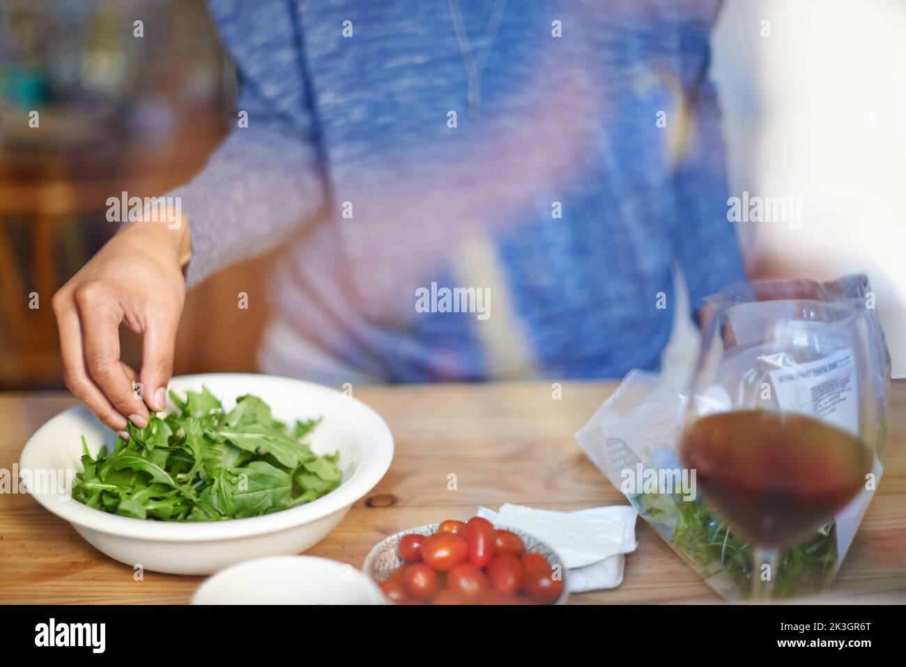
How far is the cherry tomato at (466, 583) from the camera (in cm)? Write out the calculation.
Edge pixels: (446, 581), (487, 581)
Real size: about 2.3 cm
Size in the image = 487 - 446 = 41 px
Focal length: about 780 px
Depth = focal length * real size / size in the image = 780 * 2.3 / 41 = 43.8 cm
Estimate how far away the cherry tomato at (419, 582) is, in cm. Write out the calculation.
Edge pixels: (421, 563), (421, 602)
Real size: about 2.2 cm
Size in the image = 602 - 563 = 39 px
Depth = focal length * real size / size in the image = 780 * 2.2 / 39 = 44.0 cm
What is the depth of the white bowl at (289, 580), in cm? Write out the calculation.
Edge pixels: (189, 603), (388, 603)
Real size: about 9.9 cm
Size in the image = 388 - 189 = 199 px
Depth = focal length * real size / size in the image = 780 * 9.9 / 199 = 38.8 cm
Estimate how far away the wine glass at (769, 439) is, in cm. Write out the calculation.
Edge pixels: (784, 281), (771, 597)
Real size: about 15.8 cm
Size in the image = sqrt((784 - 771)^2 + (597 - 281)^2) = 316 px
Depth = focal length * real size / size in the image = 780 * 15.8 / 316 = 39.0 cm
